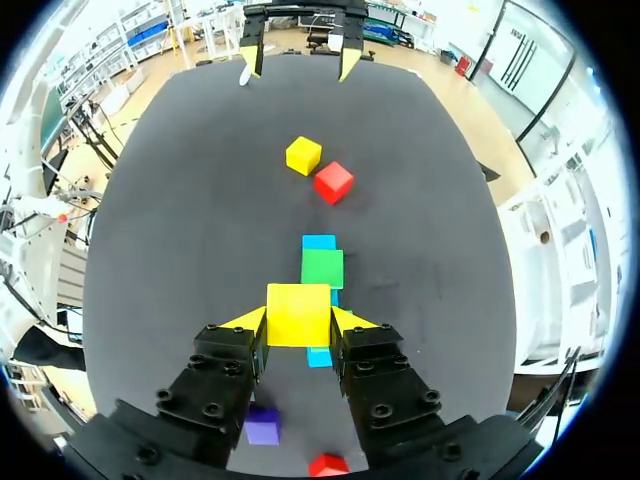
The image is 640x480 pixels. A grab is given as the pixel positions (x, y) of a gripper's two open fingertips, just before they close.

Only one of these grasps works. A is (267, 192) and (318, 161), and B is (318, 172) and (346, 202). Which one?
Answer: B

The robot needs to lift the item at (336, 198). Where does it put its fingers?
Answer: [[321, 217], [342, 161]]

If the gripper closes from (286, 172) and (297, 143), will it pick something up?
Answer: Yes

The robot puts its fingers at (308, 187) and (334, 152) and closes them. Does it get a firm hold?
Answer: No

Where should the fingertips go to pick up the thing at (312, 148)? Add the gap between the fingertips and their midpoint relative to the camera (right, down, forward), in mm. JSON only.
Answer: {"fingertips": [[288, 183], [319, 142]], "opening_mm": 78, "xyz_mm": [-1, -87, 248]}

